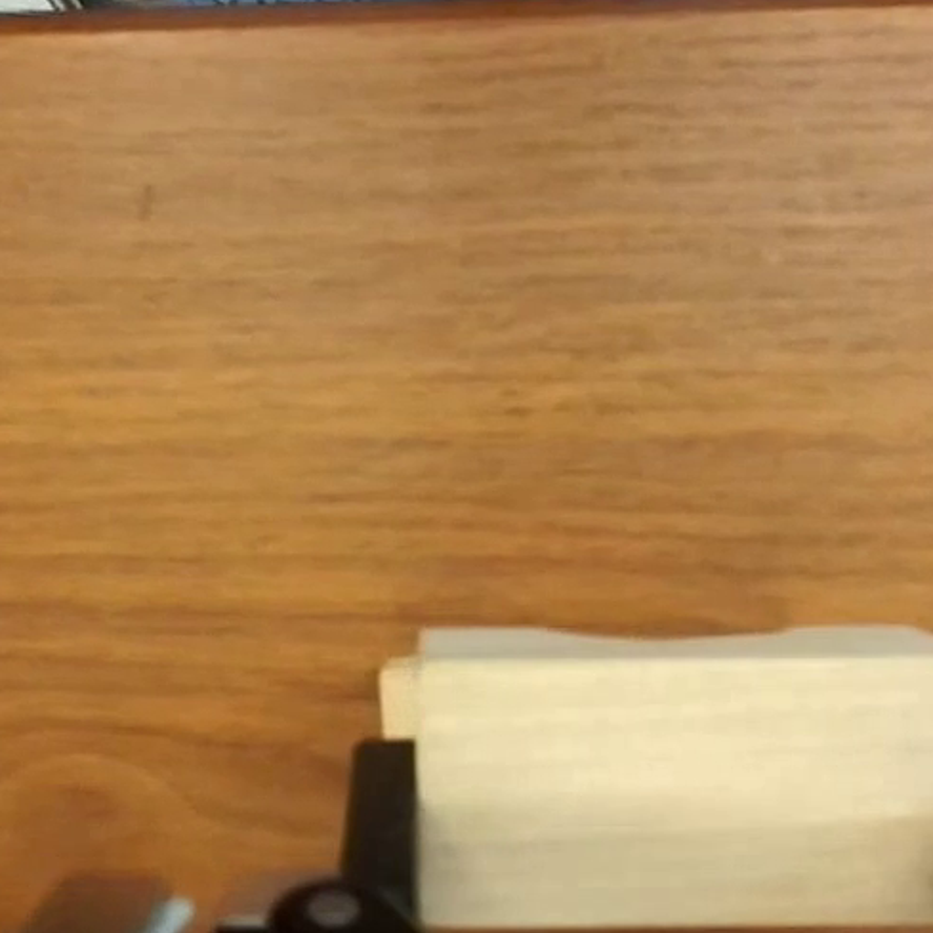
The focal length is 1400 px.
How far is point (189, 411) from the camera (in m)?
0.210
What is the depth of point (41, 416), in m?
0.211
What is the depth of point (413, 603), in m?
0.210
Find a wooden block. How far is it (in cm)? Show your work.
Location: (706, 790)
Edge pixels: (689, 638), (690, 928)
Span in the image = sqrt((690 - 689)^2 + (928 - 638)^2) = 290 px
Physical span: about 3.2 cm
Distance from the camera = focal length * physical span / span in the image = 1400 * 3.2 / 290 = 15.4 cm
